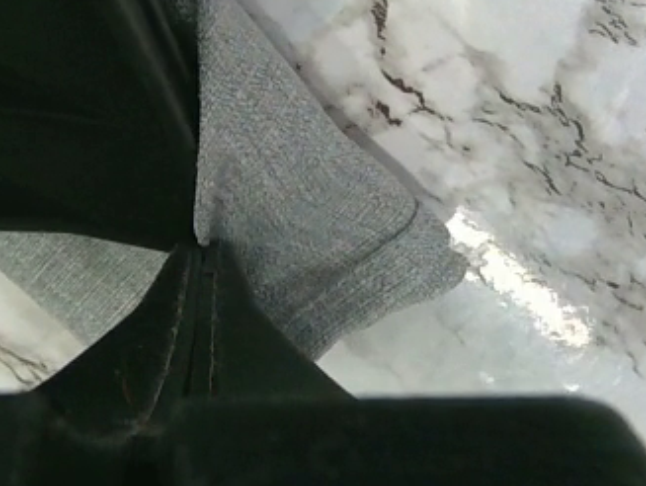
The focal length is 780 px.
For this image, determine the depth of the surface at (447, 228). 17.3 cm, roughly.
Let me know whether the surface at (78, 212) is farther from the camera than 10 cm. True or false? true
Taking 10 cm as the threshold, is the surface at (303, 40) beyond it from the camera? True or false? true
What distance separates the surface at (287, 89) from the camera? Looks like 15.1 cm.
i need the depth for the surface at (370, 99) The camera is 16.1 cm from the surface at (370, 99).
